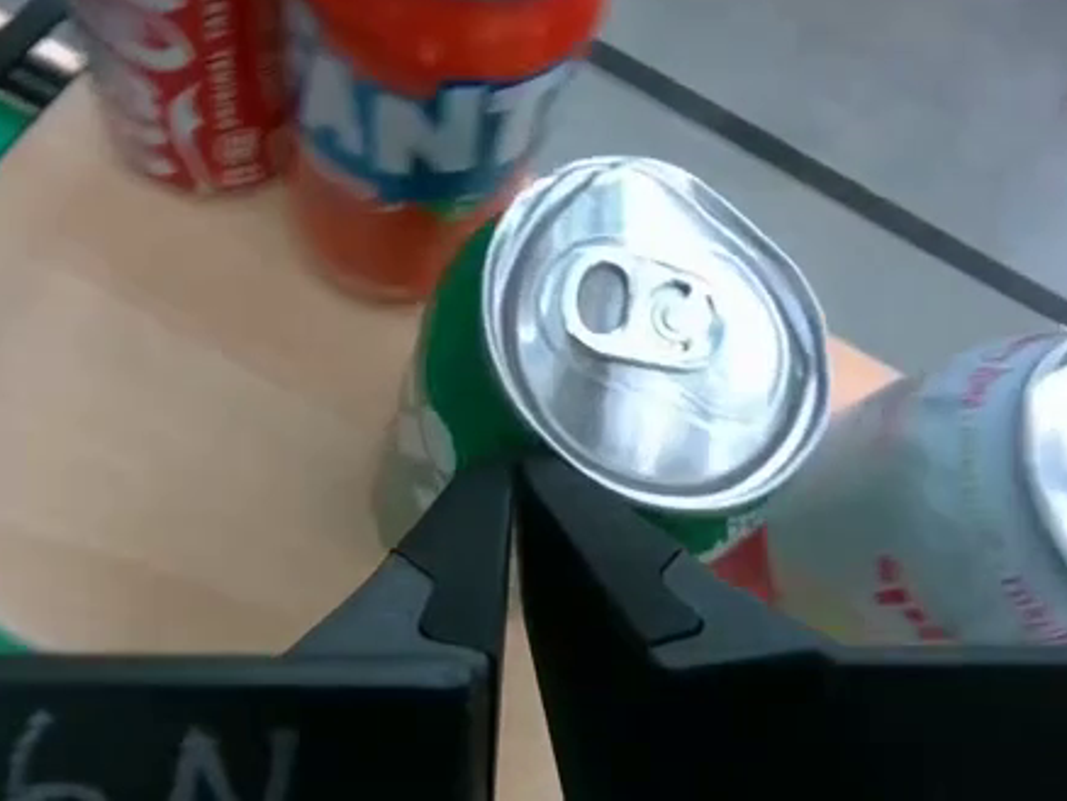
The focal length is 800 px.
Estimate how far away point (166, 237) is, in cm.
23.7
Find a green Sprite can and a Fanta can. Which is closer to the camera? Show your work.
Green Sprite can: pixel (619, 346), depth ~ 10.8 cm
Fanta can: pixel (442, 10), depth ~ 13.7 cm
Depths: 10.8 < 13.7
Closer to the camera: green Sprite can
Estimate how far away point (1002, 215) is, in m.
1.69
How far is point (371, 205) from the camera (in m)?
0.19
